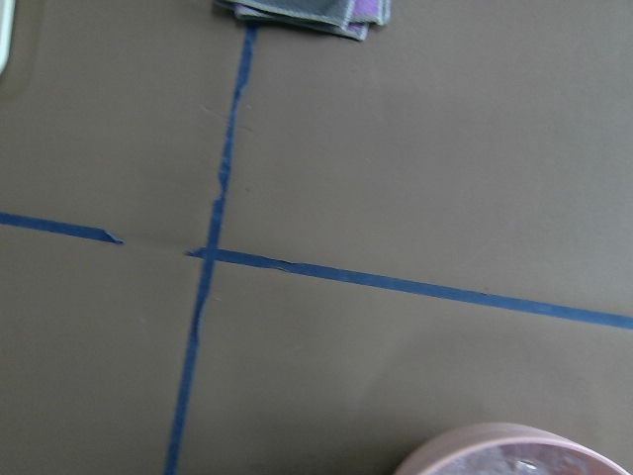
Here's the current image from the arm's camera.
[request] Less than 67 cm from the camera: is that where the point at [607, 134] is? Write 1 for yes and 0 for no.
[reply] 1
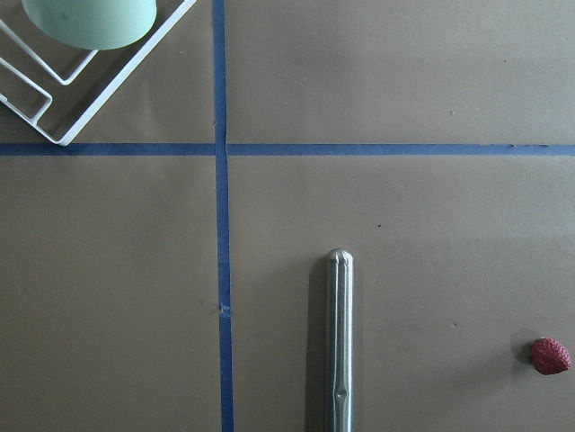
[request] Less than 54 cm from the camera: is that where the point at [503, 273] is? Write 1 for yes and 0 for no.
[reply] 1
